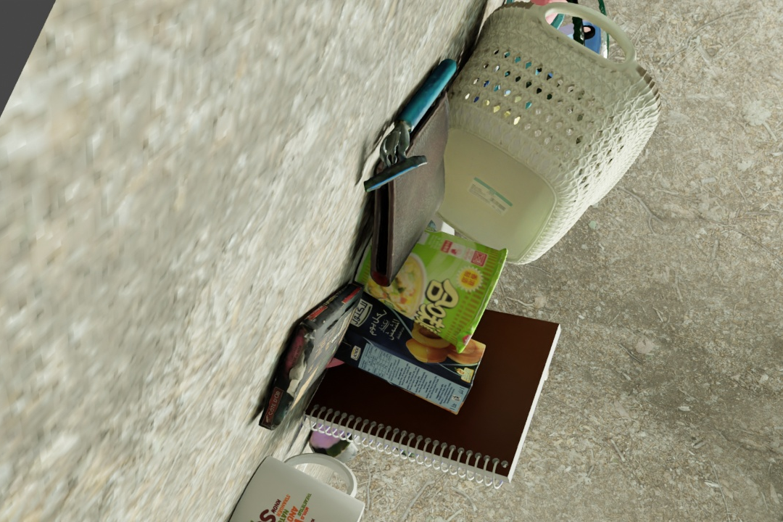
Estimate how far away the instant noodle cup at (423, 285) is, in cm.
57.2
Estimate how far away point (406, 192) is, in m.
0.474
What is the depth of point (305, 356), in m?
0.466
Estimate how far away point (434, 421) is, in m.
0.767
